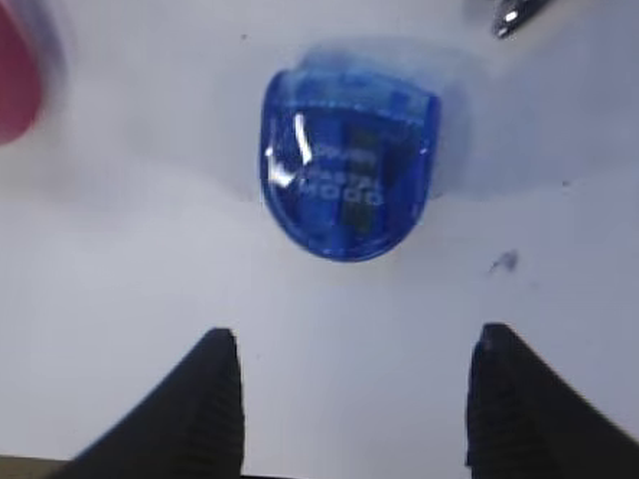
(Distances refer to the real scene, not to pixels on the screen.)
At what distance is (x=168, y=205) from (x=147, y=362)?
0.050 meters

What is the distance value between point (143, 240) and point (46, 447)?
0.279 ft

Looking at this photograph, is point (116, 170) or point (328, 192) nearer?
point (328, 192)

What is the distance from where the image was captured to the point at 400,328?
7.08 inches

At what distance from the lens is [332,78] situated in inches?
5.67

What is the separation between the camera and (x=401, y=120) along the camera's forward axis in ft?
0.461

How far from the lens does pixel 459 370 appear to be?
0.182 m

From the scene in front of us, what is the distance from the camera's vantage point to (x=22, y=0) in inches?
6.47

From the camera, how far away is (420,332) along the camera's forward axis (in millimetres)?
179

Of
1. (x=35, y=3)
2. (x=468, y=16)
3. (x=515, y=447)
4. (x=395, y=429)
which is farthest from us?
(x=395, y=429)

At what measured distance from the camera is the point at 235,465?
11.5 cm

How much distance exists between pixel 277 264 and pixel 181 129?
1.61 inches

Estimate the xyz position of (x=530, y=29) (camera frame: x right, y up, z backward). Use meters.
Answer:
(0.043, 0.043, -0.141)

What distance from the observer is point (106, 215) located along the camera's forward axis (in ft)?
0.607

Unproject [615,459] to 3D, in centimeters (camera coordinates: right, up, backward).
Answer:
(3.2, -2.4, -7.8)

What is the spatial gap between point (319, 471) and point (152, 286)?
0.071m

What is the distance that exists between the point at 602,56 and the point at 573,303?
58mm

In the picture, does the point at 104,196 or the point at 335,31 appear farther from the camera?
the point at 104,196

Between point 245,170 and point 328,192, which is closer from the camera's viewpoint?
point 328,192

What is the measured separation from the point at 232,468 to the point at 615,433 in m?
0.057

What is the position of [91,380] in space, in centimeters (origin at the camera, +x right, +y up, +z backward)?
(-6.5, -4.0, -21.1)

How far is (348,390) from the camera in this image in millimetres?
192

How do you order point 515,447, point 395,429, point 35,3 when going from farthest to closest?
point 395,429
point 35,3
point 515,447
